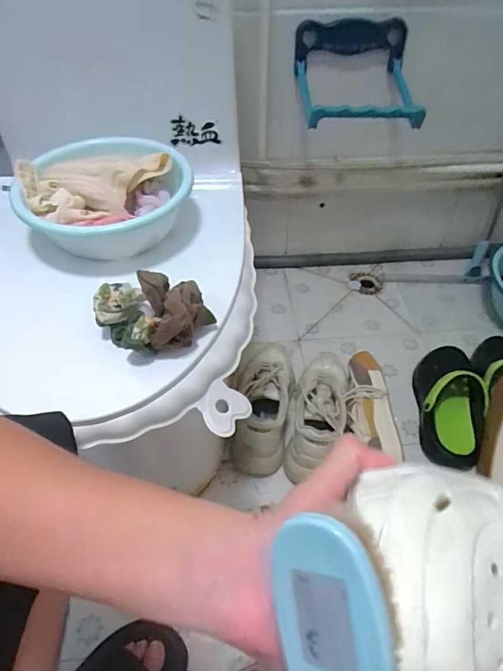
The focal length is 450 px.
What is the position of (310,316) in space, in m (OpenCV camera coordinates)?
(0.150, -0.049, 1.154)

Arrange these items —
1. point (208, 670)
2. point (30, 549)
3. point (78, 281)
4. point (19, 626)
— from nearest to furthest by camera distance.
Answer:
point (30, 549) < point (19, 626) < point (78, 281) < point (208, 670)

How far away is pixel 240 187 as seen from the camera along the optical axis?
0.710m

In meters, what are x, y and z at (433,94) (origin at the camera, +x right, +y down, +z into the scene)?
(0.397, -0.527, 0.987)

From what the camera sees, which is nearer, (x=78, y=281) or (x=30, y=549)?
(x=30, y=549)

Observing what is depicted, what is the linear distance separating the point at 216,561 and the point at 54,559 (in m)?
0.086

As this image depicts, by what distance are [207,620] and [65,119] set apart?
109.2 cm

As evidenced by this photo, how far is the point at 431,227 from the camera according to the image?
1.217 metres

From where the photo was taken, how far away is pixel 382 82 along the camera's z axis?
960mm

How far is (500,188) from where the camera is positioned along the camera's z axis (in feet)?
3.642

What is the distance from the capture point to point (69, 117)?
101.9cm

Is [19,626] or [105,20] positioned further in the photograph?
[105,20]

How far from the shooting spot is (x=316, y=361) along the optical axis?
3.136 ft

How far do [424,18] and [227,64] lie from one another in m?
0.381

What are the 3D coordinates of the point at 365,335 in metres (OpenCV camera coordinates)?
(0.277, 0.001, 1.103)

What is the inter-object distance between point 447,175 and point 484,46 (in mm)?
276

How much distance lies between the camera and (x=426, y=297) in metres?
1.190

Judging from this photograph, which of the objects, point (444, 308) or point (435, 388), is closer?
point (435, 388)

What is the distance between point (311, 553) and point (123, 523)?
11.4cm

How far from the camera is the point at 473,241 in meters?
1.213

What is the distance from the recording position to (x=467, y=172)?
3.589 feet

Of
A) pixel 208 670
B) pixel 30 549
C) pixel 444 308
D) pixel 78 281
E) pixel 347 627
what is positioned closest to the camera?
pixel 347 627

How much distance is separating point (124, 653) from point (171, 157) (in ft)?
2.287
